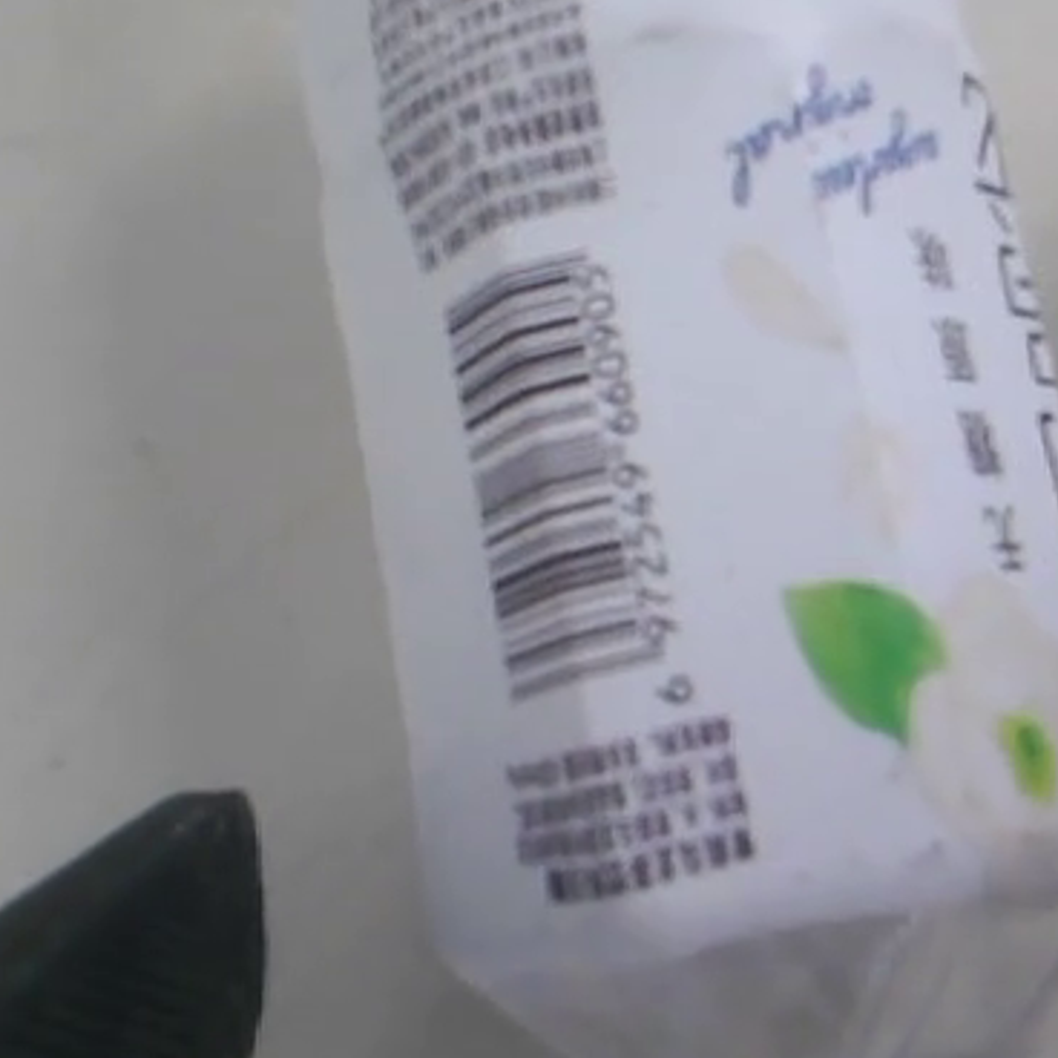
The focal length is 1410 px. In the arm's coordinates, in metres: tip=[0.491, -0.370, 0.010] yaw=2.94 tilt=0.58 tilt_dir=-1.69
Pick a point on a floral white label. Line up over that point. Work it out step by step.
Floral white label: at (740, 475)
Spot straight below the gripper: (753, 902)
Error right in the picture ~ 0.000 m
Error up in the picture ~ 0.031 m
Picture right, in the arm's axes = (cos(yaw), sin(yaw)) = (cos(2.94), sin(2.94)) = (-0.980, 0.200)
Picture up, in the arm's axes = (-sin(yaw), cos(yaw)) = (-0.200, -0.980)
Move = error right * picture right + error up * picture up = 0.000 * (-0.980, 0.200) + 0.031 * (-0.200, -0.980) = (-0.006, -0.030) m
Goal = tip + move = (0.491, -0.370) + (-0.006, -0.030) = (0.485, -0.400) m
Length of the move = sqrt((-0.006)**2 + (-0.030)**2) = 0.031 m
Lined up before moving (within 0.02 m)? 0.031 >= 0.02, so no
